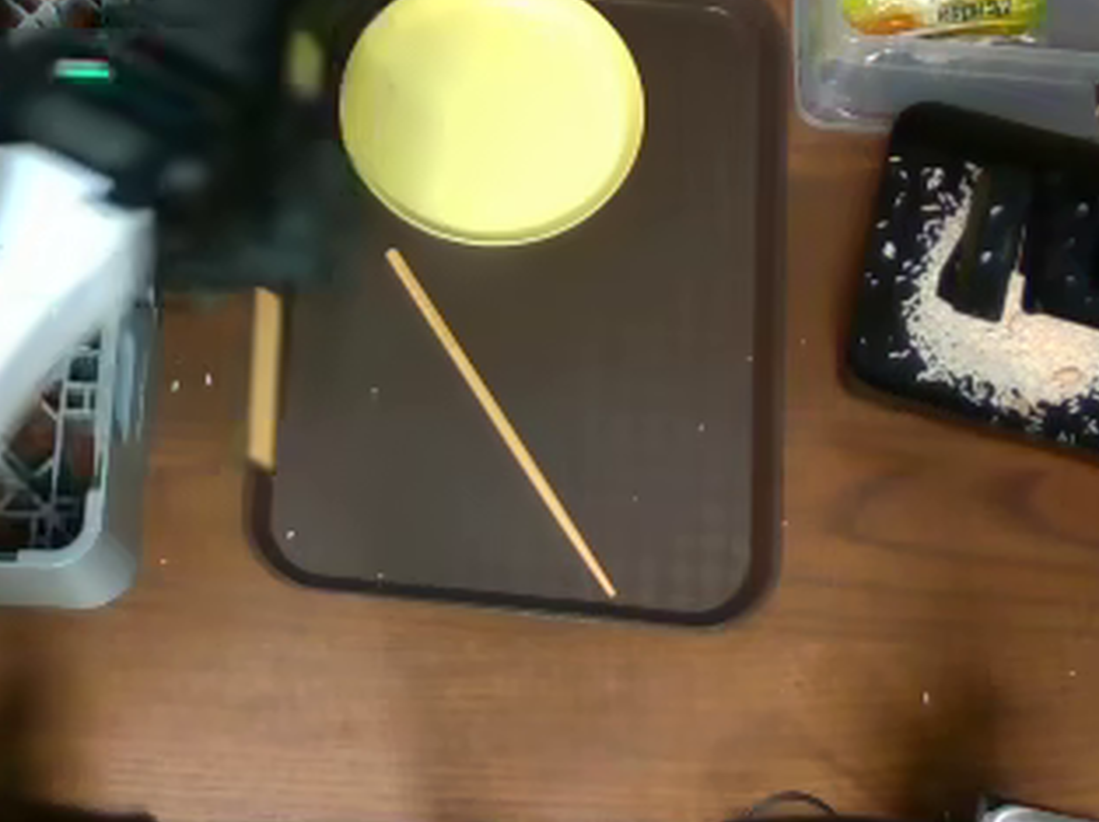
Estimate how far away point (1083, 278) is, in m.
0.670
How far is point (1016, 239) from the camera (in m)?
0.693
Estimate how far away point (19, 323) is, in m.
0.479
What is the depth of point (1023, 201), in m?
0.697
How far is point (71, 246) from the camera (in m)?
0.487
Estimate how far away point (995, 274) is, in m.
0.695
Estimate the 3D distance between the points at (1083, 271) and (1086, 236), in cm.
1.5
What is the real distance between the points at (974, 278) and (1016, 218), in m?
0.032
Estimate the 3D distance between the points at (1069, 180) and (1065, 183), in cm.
0.2
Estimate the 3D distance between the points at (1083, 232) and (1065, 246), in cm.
1.0
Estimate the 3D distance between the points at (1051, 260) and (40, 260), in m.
0.433
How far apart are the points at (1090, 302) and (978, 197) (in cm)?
6.6
